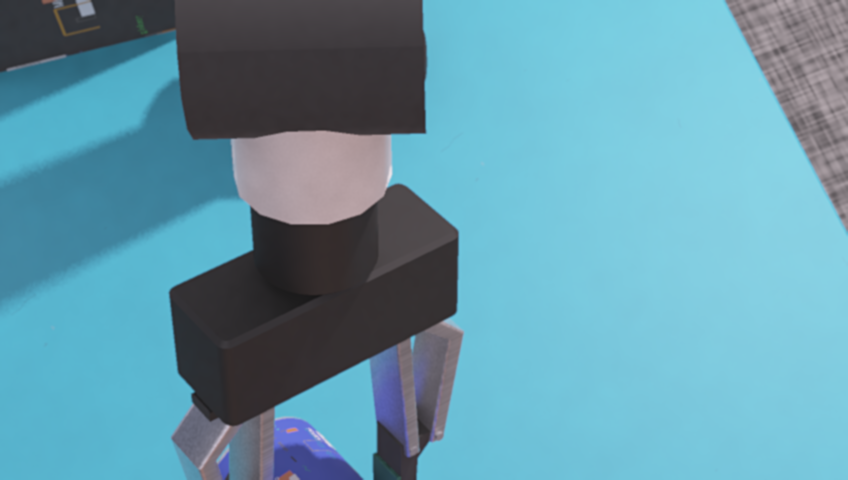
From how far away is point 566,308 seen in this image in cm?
129.9

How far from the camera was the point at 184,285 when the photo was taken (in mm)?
776

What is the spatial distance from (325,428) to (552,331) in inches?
6.54

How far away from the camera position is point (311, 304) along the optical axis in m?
0.769

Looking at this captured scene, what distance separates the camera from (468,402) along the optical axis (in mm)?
1275

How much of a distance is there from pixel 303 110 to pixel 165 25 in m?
0.699

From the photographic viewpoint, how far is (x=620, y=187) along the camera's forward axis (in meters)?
1.330

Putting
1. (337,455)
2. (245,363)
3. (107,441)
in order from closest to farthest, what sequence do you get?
(245,363) → (337,455) → (107,441)

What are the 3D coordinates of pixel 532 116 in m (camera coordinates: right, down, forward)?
(0.076, -0.087, 1.351)

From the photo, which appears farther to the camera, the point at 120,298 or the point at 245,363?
the point at 120,298

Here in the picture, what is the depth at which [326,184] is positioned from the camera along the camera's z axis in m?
0.725

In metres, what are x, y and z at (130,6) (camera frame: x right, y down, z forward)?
(-0.204, -0.162, 1.331)

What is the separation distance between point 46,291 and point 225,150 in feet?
0.518

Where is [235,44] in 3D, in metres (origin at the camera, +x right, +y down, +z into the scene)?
(-0.066, -0.069, 0.676)

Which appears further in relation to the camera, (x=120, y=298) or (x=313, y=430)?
(x=120, y=298)

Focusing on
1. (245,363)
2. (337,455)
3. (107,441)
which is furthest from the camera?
(107,441)

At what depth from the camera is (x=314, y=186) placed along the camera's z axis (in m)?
0.726

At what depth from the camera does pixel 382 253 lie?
0.792 meters

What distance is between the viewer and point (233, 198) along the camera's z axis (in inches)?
52.40

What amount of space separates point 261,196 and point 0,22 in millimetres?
627

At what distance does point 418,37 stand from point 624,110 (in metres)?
0.691

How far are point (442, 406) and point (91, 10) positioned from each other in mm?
554
